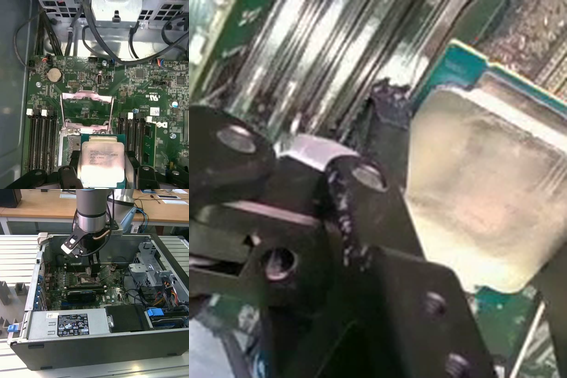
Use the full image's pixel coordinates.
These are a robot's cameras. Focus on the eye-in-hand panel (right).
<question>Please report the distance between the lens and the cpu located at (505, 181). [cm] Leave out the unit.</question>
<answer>14.4</answer>
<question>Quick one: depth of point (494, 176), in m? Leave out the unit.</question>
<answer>0.144</answer>
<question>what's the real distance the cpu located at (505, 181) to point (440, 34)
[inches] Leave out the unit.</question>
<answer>2.6</answer>
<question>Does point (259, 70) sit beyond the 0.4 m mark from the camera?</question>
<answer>No.</answer>
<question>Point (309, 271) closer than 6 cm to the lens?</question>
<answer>No.</answer>
